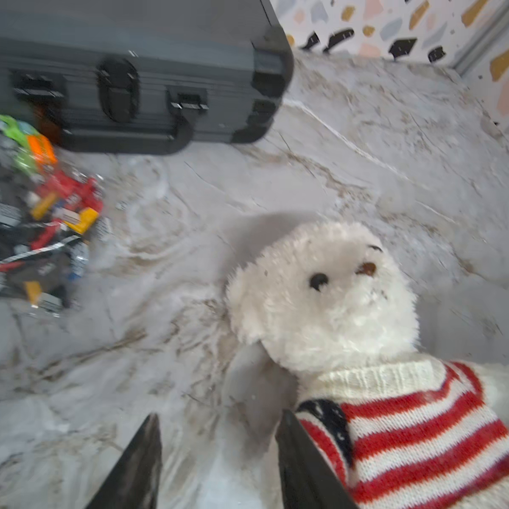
Sideways distance, fingertips to the striped sweater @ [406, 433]? Report lengths in inches. Tell me briefly. For the striped sweater: 4.2 in right.
After going 1 in forward, am I still short of the striped sweater? Write 1 for yes and 0 for no. 1
